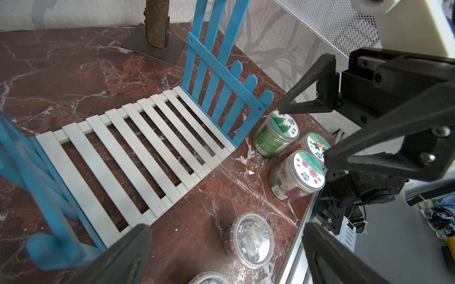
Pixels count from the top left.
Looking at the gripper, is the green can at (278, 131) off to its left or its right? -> Right, as far as I can tell.
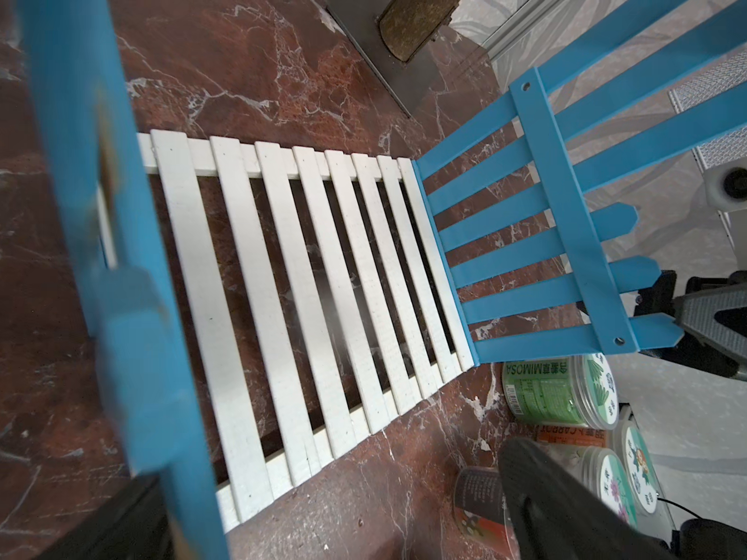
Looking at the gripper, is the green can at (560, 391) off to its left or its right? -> Right, as far as I can tell.
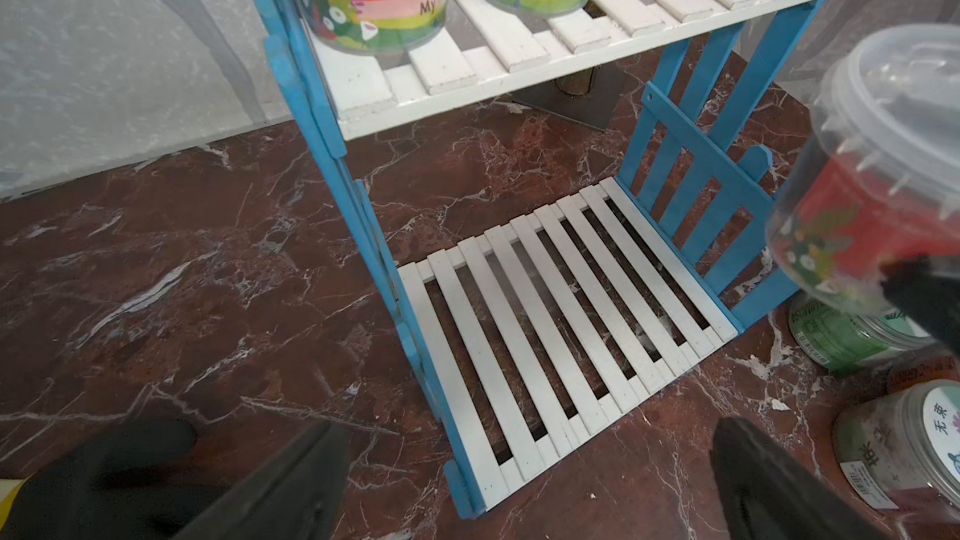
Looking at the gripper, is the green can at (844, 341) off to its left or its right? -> Right, as far as I can tell.
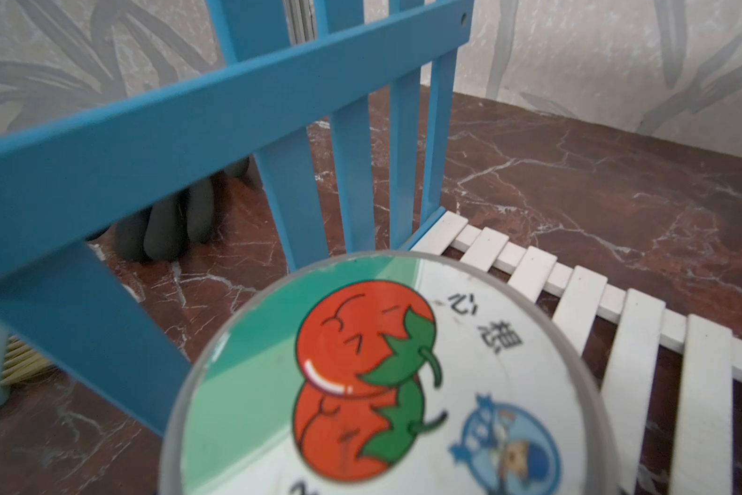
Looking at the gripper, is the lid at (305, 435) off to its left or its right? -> Left, as far as I can tell.
